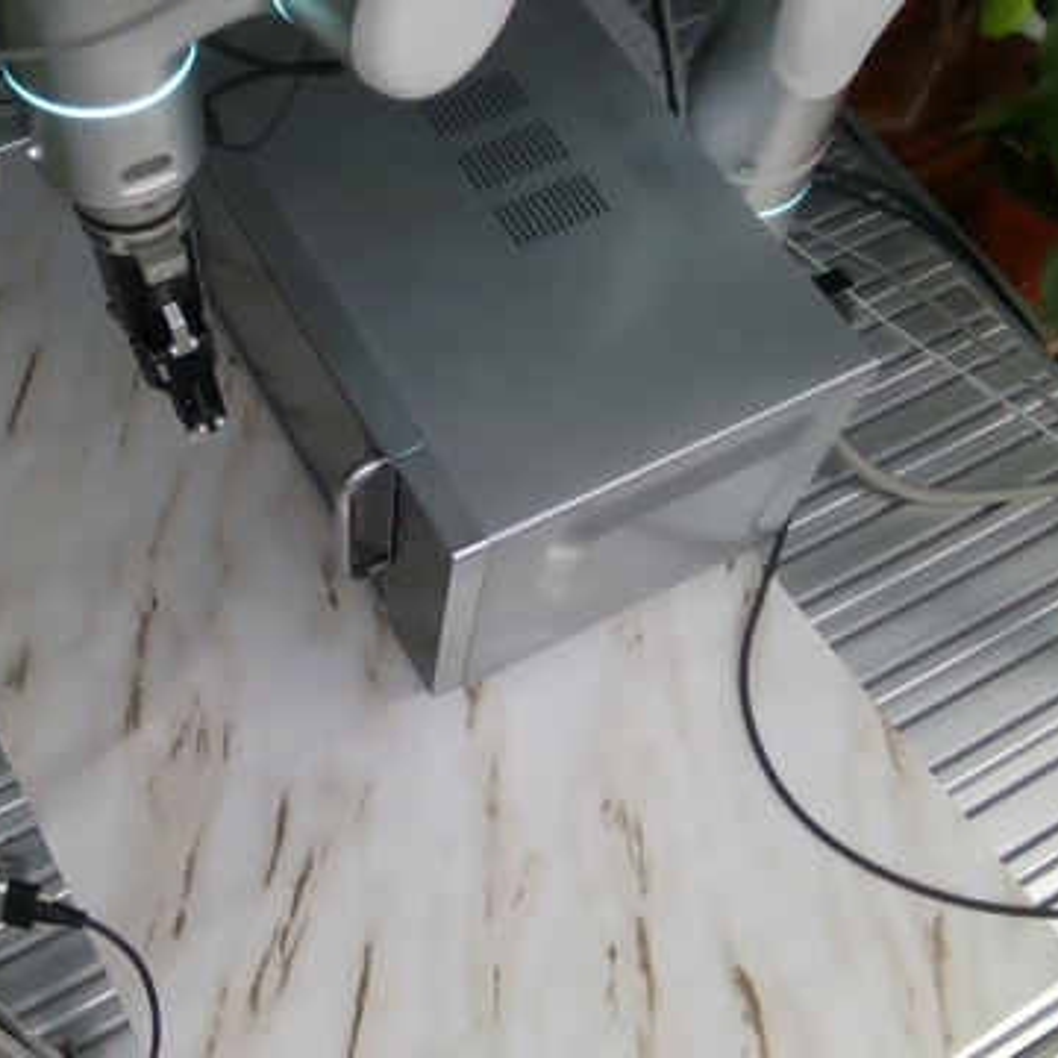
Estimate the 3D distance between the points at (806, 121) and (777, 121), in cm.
2.4
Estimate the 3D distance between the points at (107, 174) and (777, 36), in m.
0.48
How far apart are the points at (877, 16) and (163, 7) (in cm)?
52.6
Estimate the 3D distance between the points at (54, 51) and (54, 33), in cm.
1.0
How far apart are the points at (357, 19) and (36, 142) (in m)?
0.20
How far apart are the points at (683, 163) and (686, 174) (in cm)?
1.0
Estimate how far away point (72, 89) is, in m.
0.66
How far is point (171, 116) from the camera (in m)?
0.71
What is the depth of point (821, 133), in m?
1.02
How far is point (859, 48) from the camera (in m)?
0.94
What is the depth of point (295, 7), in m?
0.65
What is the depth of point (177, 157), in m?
0.73
